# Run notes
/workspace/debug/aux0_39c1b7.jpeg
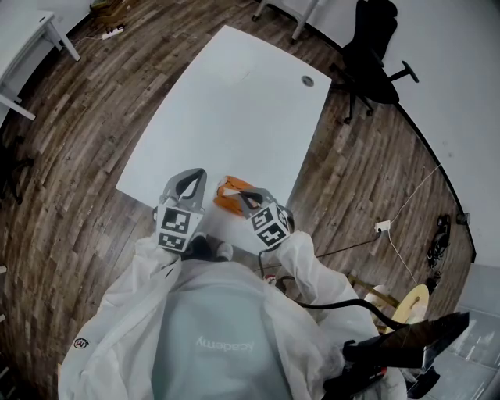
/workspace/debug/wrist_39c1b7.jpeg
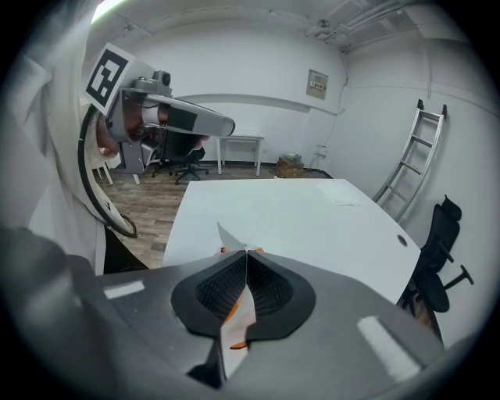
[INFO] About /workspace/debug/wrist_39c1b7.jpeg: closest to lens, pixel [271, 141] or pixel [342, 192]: pixel [342, 192]
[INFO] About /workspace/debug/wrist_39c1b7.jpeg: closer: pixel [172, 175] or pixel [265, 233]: pixel [265, 233]
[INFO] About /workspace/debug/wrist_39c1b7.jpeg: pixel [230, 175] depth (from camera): 2.09 meters
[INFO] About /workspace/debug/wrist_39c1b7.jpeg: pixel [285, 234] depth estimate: 0.29 meters
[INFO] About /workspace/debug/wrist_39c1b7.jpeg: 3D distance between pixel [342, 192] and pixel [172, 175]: 2.64 meters
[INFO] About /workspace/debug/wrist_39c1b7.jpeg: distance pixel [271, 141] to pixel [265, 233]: 2.31 meters
